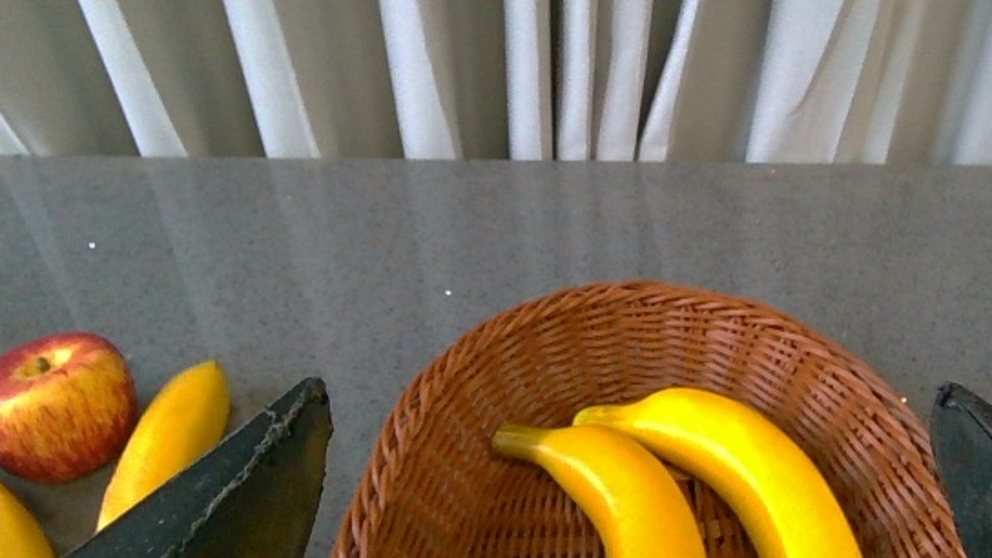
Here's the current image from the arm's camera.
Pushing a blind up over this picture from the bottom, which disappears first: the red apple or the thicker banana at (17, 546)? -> The thicker banana.
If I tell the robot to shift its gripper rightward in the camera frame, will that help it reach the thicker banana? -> No.
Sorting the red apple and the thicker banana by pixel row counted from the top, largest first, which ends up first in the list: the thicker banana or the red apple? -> The thicker banana.
